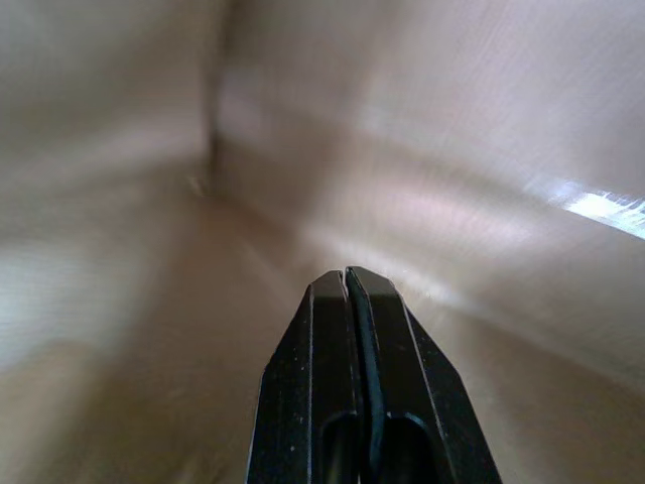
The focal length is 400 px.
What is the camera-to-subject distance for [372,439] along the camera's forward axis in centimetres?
6.1

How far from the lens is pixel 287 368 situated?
0.064 m

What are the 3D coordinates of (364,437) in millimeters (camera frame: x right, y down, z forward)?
(7, 29, 59)

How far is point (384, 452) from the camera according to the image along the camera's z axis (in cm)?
6.1

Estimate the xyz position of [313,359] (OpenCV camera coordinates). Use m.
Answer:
(0.000, 0.019, 0.064)

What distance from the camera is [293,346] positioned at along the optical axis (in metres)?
0.067

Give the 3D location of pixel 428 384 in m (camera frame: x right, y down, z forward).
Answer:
(0.019, 0.024, 0.066)

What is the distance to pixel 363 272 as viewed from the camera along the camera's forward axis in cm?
8.8

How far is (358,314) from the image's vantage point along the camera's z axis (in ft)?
0.242

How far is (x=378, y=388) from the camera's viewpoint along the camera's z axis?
6.7cm

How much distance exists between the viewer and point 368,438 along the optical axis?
6.0 centimetres

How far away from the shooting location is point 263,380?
0.217ft
